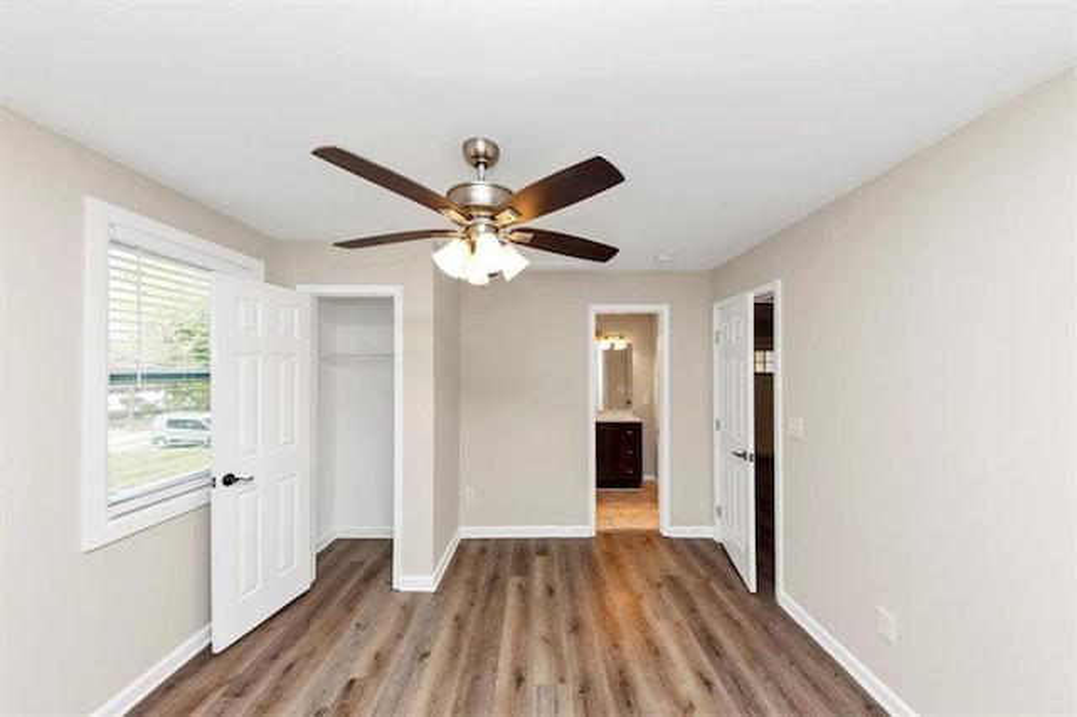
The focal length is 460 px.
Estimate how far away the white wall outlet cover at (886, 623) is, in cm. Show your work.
Edge pixels: (886, 608), (887, 642)
True span ≈ 15.2 cm
Apparent span = √((887 − 886)² + (642 − 608)²) = 34 px
Distance = focal length × true span ÷ apparent span = 460 × 15.2 ÷ 34 = 205.6 cm
